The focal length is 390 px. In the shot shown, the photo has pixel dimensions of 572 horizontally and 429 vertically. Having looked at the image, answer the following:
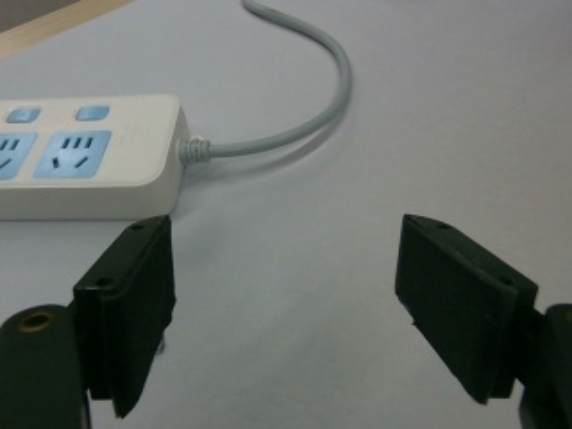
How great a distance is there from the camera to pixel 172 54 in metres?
0.299

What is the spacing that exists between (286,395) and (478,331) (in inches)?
3.89

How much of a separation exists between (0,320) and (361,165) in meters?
0.201

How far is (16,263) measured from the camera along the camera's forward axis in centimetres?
18.7

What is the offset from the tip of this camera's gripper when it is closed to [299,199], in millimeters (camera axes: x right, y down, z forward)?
(6, -16, 98)

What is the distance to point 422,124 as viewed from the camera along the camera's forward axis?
0.250 meters

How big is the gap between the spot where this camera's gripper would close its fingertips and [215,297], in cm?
7.8

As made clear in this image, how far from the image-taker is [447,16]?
1.084 ft

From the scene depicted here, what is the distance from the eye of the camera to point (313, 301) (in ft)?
0.580

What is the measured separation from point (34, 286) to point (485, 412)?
203 mm

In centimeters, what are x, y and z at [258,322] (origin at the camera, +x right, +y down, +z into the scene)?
(-1.2, 4.7, 17.0)

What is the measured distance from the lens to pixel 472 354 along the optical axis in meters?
0.076

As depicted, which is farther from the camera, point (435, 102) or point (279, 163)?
point (435, 102)

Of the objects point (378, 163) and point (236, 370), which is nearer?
point (236, 370)

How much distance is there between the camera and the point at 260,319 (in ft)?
0.562

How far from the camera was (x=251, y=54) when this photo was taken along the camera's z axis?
29.6 centimetres

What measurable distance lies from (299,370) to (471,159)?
15.6cm

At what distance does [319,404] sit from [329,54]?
0.243 m

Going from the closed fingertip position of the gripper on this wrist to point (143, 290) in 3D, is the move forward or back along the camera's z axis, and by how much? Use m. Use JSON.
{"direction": "back", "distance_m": 0.038}

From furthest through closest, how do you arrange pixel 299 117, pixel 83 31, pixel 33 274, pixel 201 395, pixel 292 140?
pixel 83 31 > pixel 299 117 > pixel 292 140 > pixel 33 274 > pixel 201 395

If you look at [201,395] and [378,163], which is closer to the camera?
[201,395]

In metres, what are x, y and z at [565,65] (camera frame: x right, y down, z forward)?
(0.196, -0.105, 0.287)

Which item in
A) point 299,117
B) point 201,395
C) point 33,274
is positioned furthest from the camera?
point 299,117

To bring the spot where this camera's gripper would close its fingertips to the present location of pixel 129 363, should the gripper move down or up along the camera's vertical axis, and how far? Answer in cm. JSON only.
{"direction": "down", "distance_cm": 2.0}

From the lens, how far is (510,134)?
244 millimetres

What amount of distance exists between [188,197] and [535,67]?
258mm

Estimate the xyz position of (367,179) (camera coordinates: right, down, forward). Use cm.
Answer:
(4.5, -2.0, 22.2)
